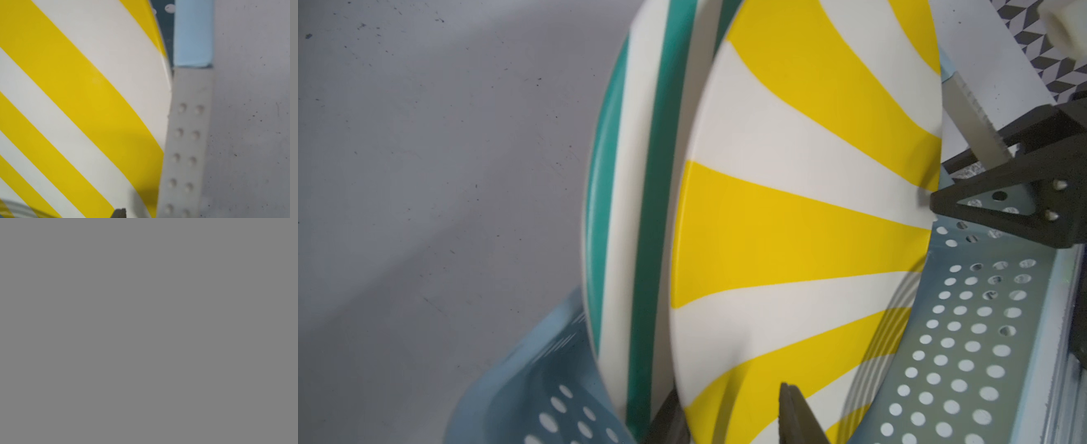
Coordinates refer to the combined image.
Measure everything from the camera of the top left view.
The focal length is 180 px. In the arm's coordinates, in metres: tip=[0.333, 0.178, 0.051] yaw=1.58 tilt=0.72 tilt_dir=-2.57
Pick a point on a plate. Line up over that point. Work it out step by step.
Plate: pixel (36, 83)
Going straight down, the gripper lands at: (133, 211)
Offset right in the image ≈ -0.049 m
Offset up in the image ≈ 0.063 m
Image right, in the arm's axes = (cos(yaw), sin(yaw)) = (cos(1.58), sin(1.58)) = (-0.009, 1.000)
Image up, in the arm's axes = (-sin(yaw), cos(yaw)) = (-1.000, -0.009)
Move = offset right × image right + offset up × image up = -0.049 × (-0.009, 1.000) + 0.063 × (-1.000, -0.009) = (-0.063, -0.050) m
Target = tip + move = (0.333, 0.178) + (-0.063, -0.050) = (0.270, 0.128) m
Length of the move = √((-0.063)² + (-0.050)²) = 0.080 m
Lined up already (within 0.02 m)? 0.080 ≥ 0.02, so no
